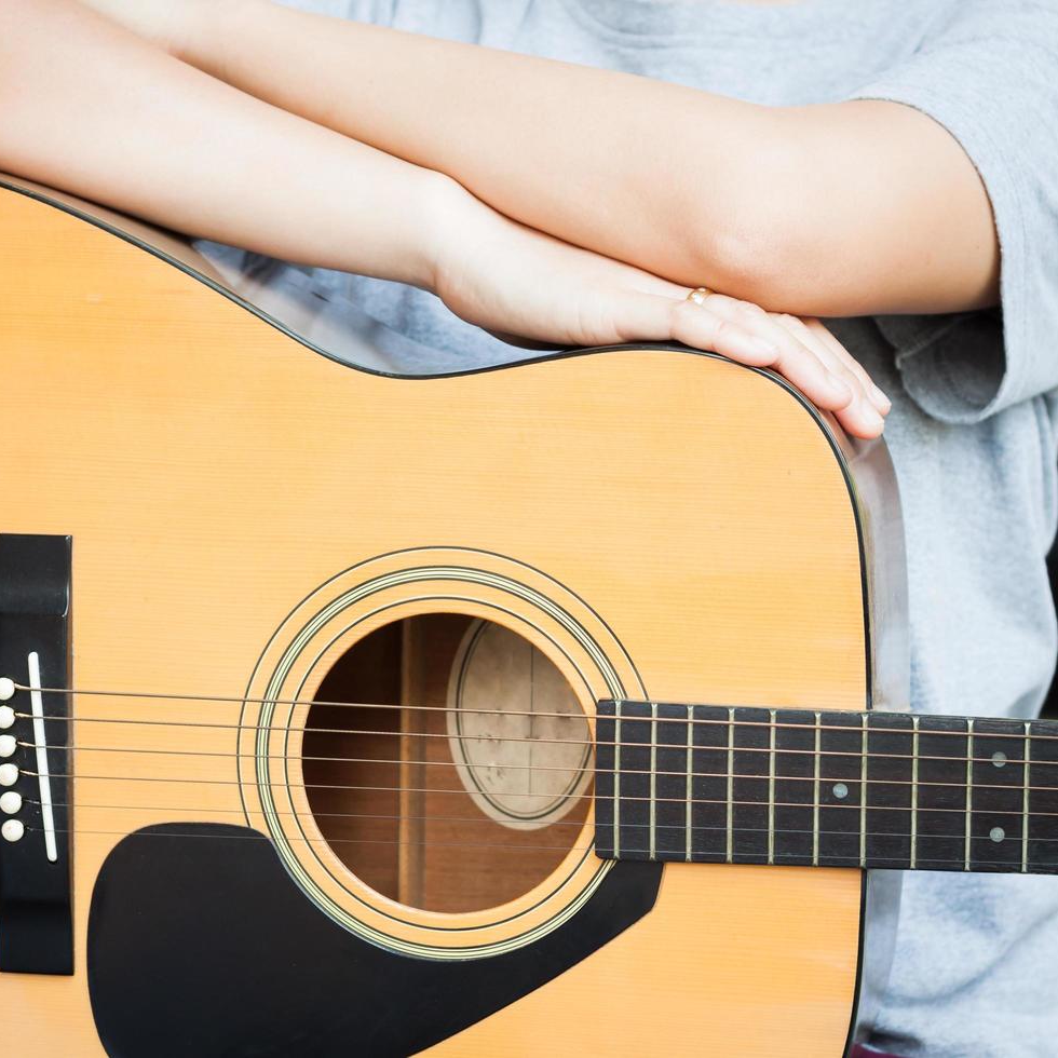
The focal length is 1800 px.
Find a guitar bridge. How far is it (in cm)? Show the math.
Pixel: (25, 753)
Opposite edges: (25, 538), (25, 973)
Span in pixels = 973 - 538 = 435 px
Physical span ~ 13.8 cm
Distance from the camera = focal length * physical span / span in pixels = 1800 * 13.8 / 435 = 57.1 cm
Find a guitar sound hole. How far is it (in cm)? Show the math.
Pixel: (447, 762)
Opposite edges: (376, 633), (519, 895)
Span in pixels = sqrt((519 - 376)**2 + (895 - 633)**2) = 298 px
Physical span ~ 10.4 cm
Distance from the camera = focal length * physical span / span in pixels = 1800 * 10.4 / 298 = 62.8 cm
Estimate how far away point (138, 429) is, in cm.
56.9
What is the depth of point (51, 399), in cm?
57.2
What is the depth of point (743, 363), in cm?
53.7
